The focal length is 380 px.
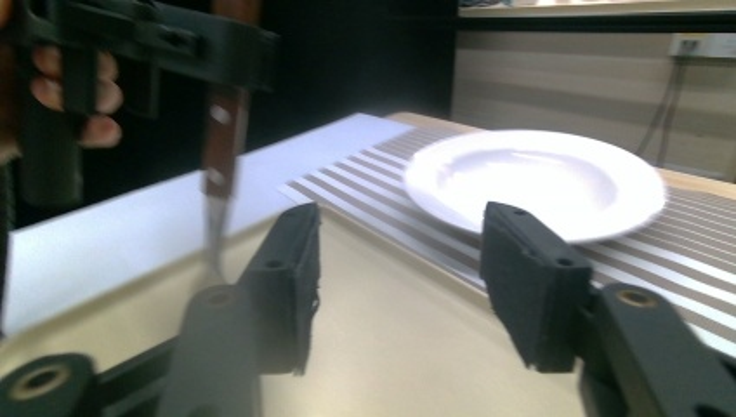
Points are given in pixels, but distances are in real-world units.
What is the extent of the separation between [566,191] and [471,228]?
0.449 feet

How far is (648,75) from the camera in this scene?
46.87 inches

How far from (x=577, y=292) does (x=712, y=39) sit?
4.782 feet

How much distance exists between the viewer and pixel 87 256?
0.349 metres

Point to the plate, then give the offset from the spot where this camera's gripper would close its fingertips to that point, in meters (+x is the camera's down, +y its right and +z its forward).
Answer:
(540,179), offset (-0.034, 0.163, 0.261)

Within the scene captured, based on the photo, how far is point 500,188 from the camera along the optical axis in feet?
1.230

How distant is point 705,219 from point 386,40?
0.906m

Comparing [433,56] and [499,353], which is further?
[433,56]

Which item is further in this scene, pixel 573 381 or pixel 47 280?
pixel 47 280

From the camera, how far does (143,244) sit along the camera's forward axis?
359mm

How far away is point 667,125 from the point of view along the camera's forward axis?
47.22 inches

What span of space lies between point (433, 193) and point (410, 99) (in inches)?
36.47

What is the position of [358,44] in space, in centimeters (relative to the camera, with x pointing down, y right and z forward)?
(-42.2, -2.3, 97.2)

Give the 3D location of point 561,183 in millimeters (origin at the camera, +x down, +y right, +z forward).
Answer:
(-24, 186, 360)

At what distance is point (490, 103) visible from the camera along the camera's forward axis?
157.6 centimetres

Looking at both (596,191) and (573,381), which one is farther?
(596,191)

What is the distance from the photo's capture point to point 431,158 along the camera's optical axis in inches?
15.36

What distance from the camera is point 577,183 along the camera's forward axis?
0.351 metres
